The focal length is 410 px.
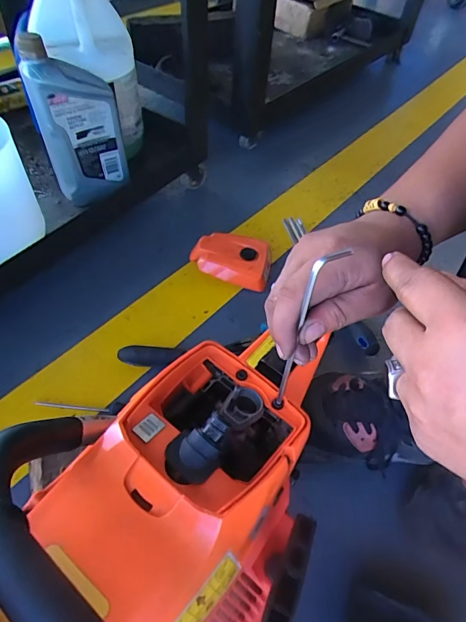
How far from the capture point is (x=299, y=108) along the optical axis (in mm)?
922

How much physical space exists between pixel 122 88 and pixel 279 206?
331 millimetres

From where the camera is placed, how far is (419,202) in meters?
0.305

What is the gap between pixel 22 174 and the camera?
0.541 meters

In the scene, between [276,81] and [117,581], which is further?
[276,81]

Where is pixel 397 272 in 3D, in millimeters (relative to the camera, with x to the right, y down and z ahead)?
(90, -21, 221)

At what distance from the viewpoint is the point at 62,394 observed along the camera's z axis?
0.528 meters

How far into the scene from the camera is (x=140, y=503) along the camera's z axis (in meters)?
0.245

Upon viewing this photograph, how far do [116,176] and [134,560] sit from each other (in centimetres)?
56.2

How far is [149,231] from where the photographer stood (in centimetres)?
67.8

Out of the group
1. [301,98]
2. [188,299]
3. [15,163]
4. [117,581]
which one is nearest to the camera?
[117,581]

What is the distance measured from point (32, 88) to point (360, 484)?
630mm

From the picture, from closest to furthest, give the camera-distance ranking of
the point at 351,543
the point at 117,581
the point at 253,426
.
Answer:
the point at 117,581, the point at 253,426, the point at 351,543

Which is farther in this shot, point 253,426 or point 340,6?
point 340,6

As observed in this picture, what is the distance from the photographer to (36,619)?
0.525 feet

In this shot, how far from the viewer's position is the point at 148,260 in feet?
2.204

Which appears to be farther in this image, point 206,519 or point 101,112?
point 101,112

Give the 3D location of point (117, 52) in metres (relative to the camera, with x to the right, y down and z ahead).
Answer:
(-0.172, -0.384, 0.604)

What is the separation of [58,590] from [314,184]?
80.6 cm

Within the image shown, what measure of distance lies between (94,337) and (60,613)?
43.8cm

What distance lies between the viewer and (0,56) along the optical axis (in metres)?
1.029

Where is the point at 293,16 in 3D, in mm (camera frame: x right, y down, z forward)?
(167, -816, 1126)

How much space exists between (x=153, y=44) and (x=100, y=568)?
114.1cm
